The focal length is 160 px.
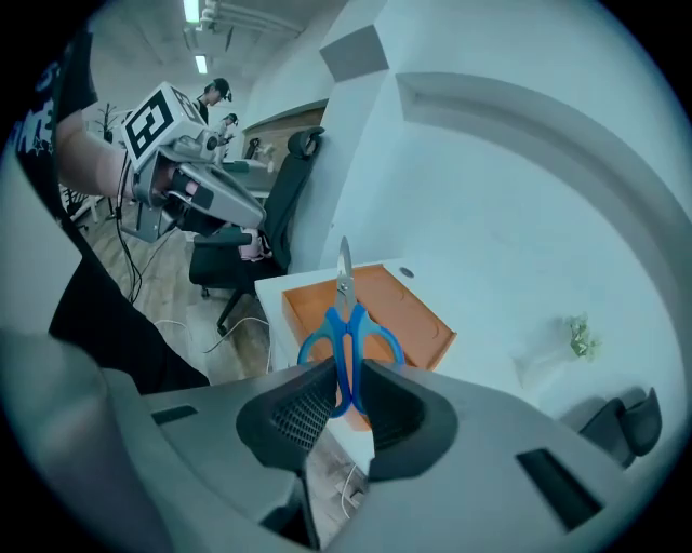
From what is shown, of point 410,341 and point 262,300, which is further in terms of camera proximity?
point 262,300

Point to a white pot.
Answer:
[548,362]

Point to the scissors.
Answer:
[346,324]

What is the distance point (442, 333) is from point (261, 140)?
3.653 meters

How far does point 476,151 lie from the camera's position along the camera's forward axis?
434 mm

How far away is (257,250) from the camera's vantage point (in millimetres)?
915

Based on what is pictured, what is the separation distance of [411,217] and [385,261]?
0.256m

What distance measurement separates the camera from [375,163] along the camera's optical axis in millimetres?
691

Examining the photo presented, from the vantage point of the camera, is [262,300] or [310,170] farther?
[310,170]

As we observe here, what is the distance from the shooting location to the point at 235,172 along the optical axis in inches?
51.75

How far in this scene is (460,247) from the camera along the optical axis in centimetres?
57.2

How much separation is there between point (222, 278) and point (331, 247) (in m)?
0.616

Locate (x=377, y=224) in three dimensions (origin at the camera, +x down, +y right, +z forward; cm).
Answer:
(-28.3, 16.5, 84.6)

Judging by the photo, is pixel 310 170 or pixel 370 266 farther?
pixel 310 170

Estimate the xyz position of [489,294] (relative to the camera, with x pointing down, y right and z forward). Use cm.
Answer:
(6.8, 54.5, 51.0)

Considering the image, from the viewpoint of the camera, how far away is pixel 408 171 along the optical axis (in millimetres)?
660

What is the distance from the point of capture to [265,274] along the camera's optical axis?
3.121ft

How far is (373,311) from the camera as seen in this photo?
1.005 ft

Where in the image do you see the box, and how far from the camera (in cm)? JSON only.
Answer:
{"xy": [395, 308], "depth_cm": 33.1}

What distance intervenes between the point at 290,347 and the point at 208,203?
0.802 ft
